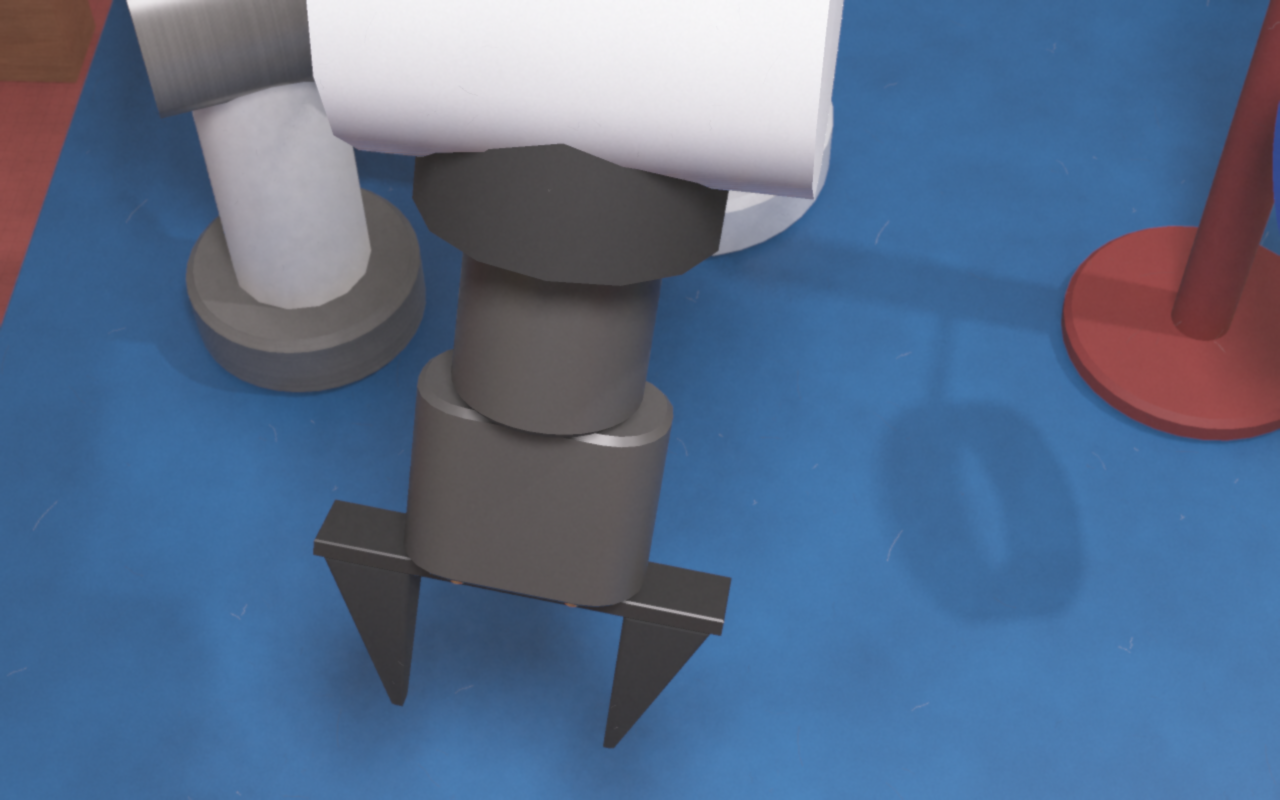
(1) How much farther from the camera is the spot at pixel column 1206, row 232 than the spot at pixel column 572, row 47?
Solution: Estimated 14.7 inches.
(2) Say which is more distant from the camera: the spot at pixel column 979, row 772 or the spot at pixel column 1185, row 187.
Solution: It would be the spot at pixel column 1185, row 187.
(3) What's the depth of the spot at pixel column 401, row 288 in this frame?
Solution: Its depth is about 32.9 inches.
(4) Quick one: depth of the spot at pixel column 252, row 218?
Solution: 31.0 inches.
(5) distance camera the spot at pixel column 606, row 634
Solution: Approximately 30.1 inches.
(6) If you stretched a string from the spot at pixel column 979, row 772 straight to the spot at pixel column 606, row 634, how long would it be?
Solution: Looks like 6.2 inches.
